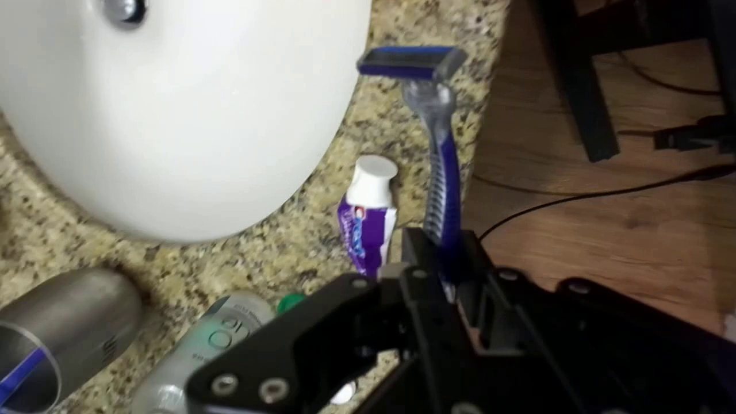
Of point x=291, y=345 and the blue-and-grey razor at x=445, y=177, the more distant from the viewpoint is the blue-and-grey razor at x=445, y=177.
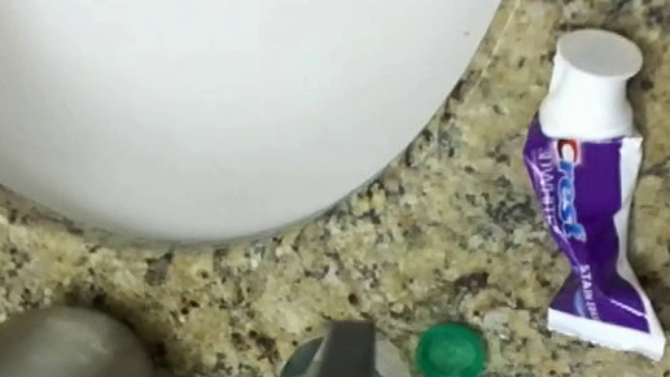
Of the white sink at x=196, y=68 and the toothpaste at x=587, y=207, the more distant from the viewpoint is the white sink.
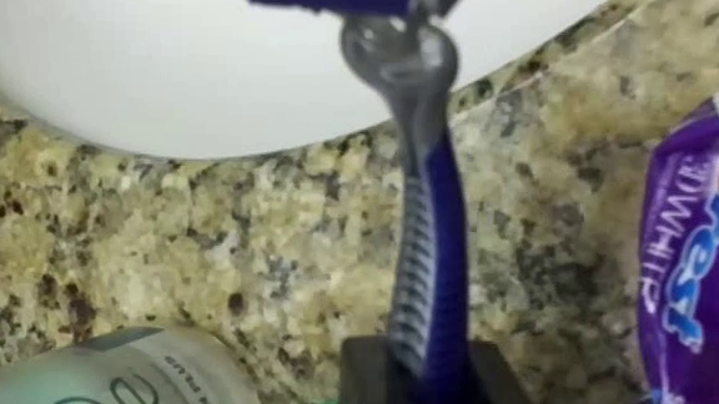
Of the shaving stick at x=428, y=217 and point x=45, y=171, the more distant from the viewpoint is point x=45, y=171.
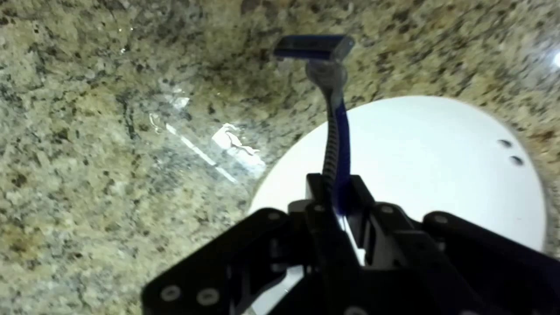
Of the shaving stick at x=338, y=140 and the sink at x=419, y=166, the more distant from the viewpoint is the sink.
